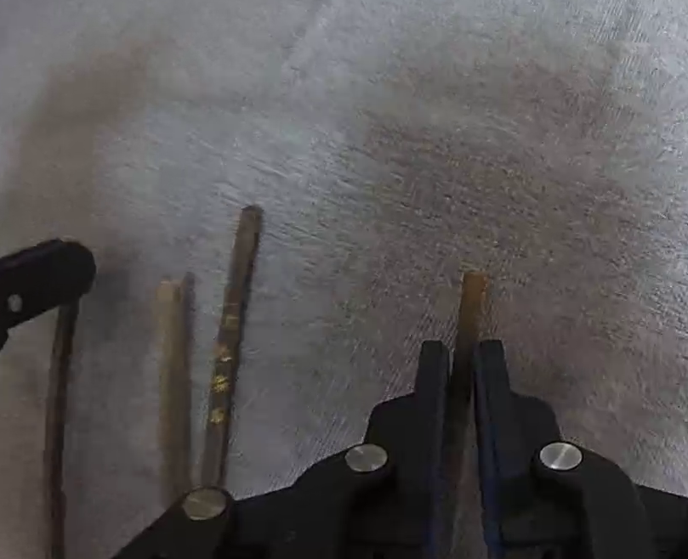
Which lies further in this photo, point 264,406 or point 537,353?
point 264,406

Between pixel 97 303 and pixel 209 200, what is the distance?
63mm

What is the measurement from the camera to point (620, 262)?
0.134 m

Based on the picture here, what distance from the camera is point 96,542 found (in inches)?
6.57

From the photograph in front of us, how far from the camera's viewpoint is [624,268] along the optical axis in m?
0.133

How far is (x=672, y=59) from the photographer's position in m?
0.142

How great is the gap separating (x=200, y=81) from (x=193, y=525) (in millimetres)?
183

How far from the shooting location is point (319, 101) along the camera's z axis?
0.592 ft

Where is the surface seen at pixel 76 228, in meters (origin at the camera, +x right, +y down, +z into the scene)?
(-0.118, -0.018, 0.206)

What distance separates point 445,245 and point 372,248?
2.2cm

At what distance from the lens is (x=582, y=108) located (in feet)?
0.487

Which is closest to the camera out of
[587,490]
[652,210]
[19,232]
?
[587,490]

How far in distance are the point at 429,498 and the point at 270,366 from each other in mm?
93

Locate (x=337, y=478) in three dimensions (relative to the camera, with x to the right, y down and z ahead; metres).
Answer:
(-0.002, 0.030, 0.076)

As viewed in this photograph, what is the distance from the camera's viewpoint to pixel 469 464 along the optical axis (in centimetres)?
12.9

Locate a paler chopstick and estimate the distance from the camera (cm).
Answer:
[473,302], 14.1 cm

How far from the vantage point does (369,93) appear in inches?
6.88

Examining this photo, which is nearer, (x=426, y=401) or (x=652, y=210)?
(x=426, y=401)
